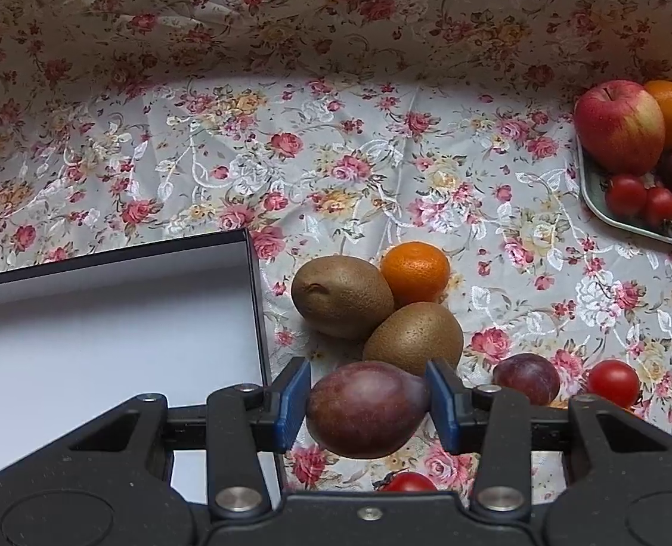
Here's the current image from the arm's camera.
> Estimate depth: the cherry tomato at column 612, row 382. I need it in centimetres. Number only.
21.7
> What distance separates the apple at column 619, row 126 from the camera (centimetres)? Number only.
25.5
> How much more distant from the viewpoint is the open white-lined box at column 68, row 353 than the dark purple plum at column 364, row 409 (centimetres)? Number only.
13.2
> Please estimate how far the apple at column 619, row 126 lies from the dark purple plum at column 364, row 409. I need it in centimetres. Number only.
27.2
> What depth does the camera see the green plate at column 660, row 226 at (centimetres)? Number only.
26.9
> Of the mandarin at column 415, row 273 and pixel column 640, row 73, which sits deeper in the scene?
pixel column 640, row 73
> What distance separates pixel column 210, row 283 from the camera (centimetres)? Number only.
27.4
